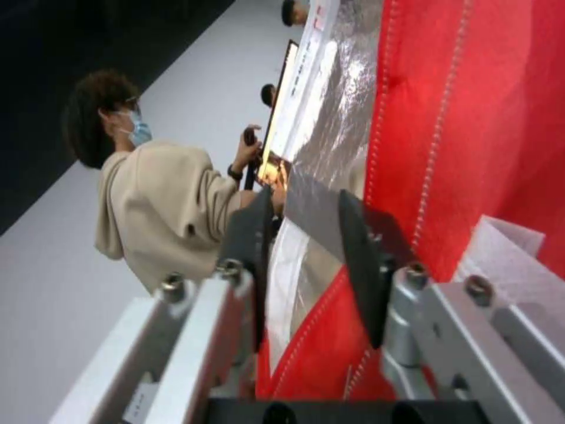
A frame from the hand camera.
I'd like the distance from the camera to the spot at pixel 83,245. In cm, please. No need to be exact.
The camera is 284 cm from the spot at pixel 83,245.
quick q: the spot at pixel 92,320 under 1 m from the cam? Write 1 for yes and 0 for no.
0
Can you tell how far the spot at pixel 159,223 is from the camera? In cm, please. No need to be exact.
Depth: 76 cm.
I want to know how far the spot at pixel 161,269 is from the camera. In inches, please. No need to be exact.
The spot at pixel 161,269 sits about 31 in away.
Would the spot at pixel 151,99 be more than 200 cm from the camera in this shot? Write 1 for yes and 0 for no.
1
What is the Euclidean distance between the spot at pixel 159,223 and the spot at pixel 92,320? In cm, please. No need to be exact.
238 cm or so.
